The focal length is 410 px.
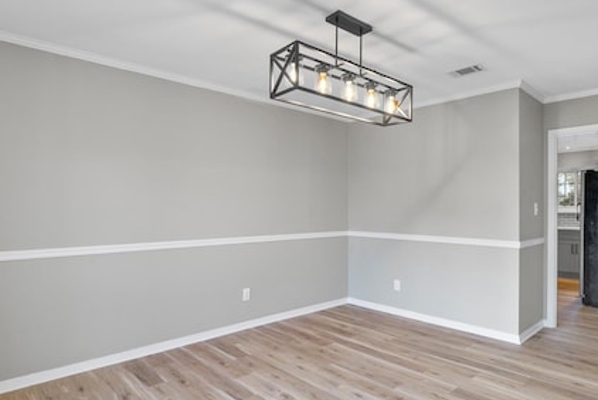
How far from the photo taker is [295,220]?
4.94 m

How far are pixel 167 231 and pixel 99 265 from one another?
63cm

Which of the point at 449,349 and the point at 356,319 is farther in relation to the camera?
the point at 356,319

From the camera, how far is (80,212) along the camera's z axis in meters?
3.42

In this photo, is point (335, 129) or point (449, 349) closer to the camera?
point (449, 349)

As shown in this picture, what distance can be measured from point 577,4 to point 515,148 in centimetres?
174

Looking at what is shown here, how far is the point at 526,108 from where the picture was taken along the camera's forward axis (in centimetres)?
404

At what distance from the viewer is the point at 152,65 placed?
3.72m

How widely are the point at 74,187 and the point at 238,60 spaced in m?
1.69

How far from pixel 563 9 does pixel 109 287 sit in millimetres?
3935

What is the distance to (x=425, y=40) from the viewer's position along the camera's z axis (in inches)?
117

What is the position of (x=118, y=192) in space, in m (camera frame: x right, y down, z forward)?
(-1.54, -0.06, 3.61)

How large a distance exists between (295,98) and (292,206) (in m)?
1.26

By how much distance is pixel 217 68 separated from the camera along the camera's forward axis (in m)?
3.74

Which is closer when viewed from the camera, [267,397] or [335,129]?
[267,397]

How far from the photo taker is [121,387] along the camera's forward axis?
309 cm

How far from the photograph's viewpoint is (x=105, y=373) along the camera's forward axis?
11.0 feet

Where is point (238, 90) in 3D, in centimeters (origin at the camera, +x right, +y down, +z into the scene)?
(-62, -115, 434)

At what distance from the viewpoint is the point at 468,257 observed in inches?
167

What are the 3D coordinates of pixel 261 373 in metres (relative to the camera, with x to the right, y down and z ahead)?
(-0.29, 1.40, 3.29)

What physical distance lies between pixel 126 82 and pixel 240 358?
261 centimetres

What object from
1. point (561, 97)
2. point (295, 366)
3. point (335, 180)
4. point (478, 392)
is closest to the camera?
point (478, 392)

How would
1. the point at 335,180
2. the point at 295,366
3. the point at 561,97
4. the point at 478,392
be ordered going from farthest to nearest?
1. the point at 335,180
2. the point at 561,97
3. the point at 295,366
4. the point at 478,392
